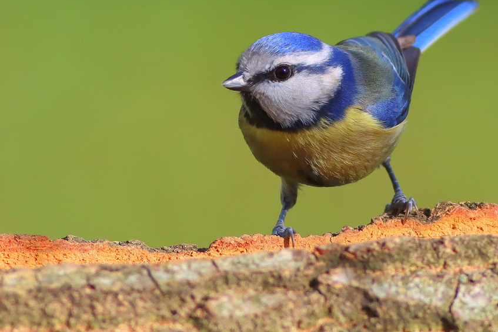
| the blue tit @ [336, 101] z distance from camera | 21.4 cm |
